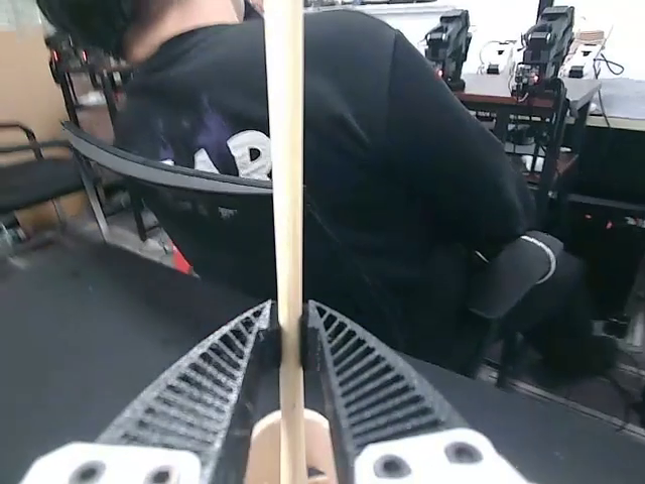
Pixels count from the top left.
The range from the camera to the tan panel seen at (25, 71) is 1906mm.
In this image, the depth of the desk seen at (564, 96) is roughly 938mm.
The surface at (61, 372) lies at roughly 393mm from the camera.
